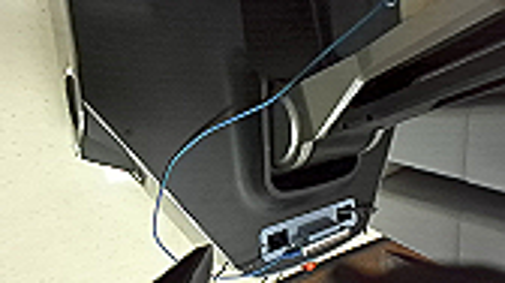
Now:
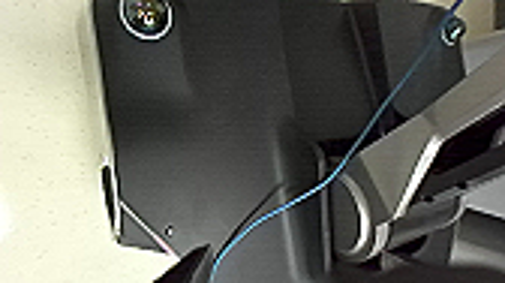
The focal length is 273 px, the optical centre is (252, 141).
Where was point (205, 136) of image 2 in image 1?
[163, 56]
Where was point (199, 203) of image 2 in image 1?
[156, 113]
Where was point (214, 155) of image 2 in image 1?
[171, 72]
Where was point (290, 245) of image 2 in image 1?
[236, 158]
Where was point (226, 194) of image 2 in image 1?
[181, 108]
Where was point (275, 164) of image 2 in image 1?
[225, 87]
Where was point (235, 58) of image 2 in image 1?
out of view
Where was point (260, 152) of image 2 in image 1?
[212, 75]
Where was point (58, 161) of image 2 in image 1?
[21, 95]
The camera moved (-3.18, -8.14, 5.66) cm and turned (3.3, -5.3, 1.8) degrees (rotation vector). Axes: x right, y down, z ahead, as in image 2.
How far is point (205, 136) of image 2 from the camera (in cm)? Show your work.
Match in image 1: (163, 56)
Lens distortion: small
With the camera's turn undone = (163, 56) rotated by (-3.3, 5.3, -1.8) degrees = (189, 77)
Disparity in y = 77 - 136 = -59 px
Pixels from centre = 77 - 141 = -64 px
Depth = (focal length * move down - pixels from centre * move ahead) / disparity = (273 * (-8.14) - (-64) * 5.66) / (-59) = (-2222.22 - (-362.24)) / (-59) = -1859.98 / (-59) = 31.5 cm
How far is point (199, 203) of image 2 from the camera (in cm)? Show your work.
Match in image 1: (156, 113)
Lens distortion: small
With the camera's turn undone = (156, 113) rotated by (-3.3, 5.3, -1.8) degrees = (183, 132)
Disparity in y = 132 - 203 = -71 px
Pixels from centre = 132 - 141 = -9 px
Depth = (focal length * move down - pixels from centre * move ahead) / disparity = (273 * (-8.14) - (-9) * 5.66) / (-71) = (-2222.22 - (-50.94)) / (-71) = -2171.28 / (-71) = 30.6 cm
